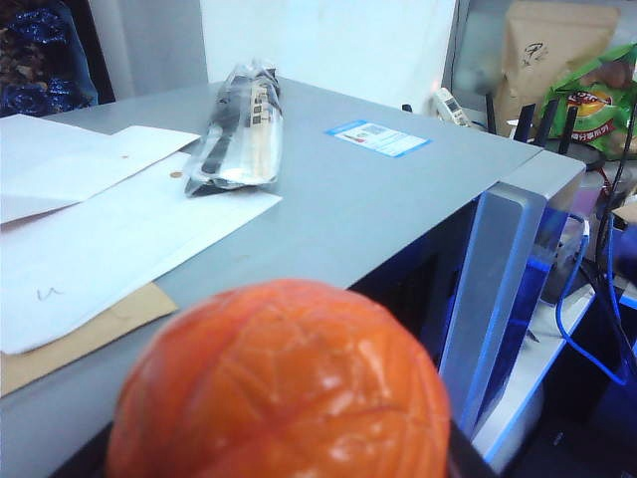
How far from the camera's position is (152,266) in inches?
7.04

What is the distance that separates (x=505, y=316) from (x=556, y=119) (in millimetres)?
642

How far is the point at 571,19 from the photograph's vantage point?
846 millimetres

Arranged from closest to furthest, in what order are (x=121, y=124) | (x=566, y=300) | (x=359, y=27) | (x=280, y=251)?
1. (x=280, y=251)
2. (x=121, y=124)
3. (x=566, y=300)
4. (x=359, y=27)

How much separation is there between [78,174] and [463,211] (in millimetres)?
208

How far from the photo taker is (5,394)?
12.8cm

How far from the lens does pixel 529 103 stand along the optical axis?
35.56 inches

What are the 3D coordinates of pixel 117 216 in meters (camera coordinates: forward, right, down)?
(0.208, -0.096, -0.011)

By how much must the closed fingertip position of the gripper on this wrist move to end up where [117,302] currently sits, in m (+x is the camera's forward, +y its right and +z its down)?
(0.065, -0.065, -0.016)

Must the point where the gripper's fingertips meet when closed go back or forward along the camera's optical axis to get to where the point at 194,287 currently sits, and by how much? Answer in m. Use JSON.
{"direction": "forward", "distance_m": 0.078}

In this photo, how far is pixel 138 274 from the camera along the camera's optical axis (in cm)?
17.4

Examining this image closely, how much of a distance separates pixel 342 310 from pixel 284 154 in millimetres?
216

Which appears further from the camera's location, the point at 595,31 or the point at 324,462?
the point at 595,31

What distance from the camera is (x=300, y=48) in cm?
63.7

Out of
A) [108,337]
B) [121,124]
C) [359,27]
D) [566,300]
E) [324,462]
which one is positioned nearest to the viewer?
[324,462]

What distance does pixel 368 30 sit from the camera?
73.6 cm

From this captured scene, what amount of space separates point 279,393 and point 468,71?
1197 mm

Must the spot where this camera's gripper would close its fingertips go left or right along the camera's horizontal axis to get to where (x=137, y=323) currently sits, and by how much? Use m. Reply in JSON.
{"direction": "left", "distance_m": 0.055}

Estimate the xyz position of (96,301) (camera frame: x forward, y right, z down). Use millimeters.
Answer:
(160, -81, 22)

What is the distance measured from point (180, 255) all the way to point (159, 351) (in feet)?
0.362

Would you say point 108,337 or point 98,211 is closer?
point 108,337

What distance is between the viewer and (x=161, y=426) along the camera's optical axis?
0.071 metres

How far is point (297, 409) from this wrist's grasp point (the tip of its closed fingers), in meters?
0.031

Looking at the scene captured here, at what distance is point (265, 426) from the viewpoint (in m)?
0.066

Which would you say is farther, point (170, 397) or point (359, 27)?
point (359, 27)

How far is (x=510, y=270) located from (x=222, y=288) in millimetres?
192

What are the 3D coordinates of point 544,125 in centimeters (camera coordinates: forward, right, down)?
(69.5, 33.3, -17.5)
